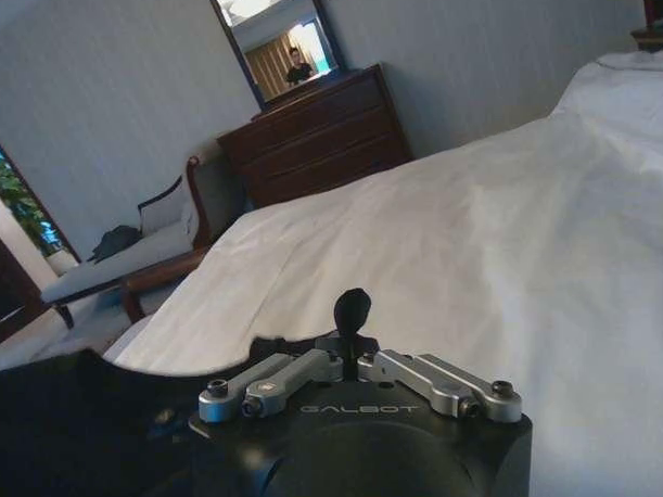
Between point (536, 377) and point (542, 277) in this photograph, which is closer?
point (536, 377)

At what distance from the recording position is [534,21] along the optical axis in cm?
270.0

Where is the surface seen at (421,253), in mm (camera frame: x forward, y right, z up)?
(691, 145, -8)

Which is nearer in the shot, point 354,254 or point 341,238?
point 354,254

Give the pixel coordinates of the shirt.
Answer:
(353, 307)

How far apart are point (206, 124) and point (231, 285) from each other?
2.720 meters

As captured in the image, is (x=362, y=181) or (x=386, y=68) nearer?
(x=362, y=181)

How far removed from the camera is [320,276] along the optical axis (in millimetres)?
776

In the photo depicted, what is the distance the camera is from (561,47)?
274.2 centimetres

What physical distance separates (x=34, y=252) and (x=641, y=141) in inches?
211.09

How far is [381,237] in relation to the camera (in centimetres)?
81.2

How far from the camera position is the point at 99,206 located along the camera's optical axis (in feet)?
12.367

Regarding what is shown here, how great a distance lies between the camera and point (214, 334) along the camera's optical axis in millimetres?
731

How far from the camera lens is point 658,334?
0.361 metres

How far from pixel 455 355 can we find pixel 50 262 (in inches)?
214.44

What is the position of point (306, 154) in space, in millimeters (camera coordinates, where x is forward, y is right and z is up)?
(2773, -164, 612)

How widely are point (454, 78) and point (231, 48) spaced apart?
157.2 cm

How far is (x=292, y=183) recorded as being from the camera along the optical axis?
9.431 feet
